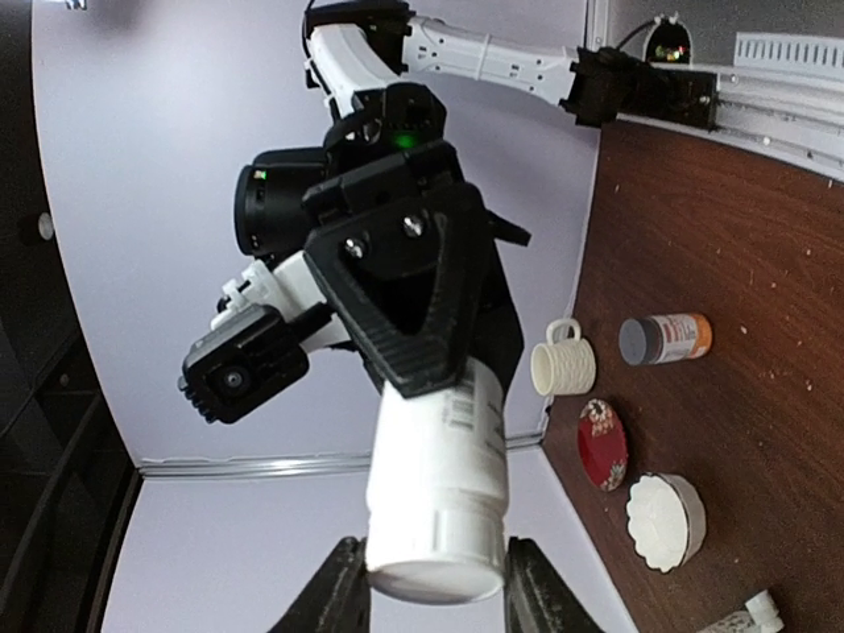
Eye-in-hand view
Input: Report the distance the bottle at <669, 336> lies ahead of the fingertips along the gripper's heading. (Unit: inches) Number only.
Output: 13.1
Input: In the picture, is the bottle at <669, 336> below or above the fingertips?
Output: above
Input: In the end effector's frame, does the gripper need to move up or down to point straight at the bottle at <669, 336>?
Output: down
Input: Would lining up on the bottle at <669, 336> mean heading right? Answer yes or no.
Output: yes
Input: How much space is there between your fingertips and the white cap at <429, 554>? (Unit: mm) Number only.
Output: 24
